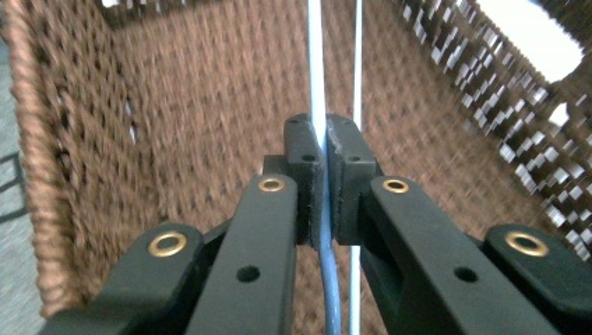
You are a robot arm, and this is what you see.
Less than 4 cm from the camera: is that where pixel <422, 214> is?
No.

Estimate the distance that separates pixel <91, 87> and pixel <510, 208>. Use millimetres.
276

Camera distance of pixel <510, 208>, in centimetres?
21.7

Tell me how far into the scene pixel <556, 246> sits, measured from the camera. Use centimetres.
6.2

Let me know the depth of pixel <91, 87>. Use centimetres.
15.2

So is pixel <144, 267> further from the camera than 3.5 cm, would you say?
Yes.

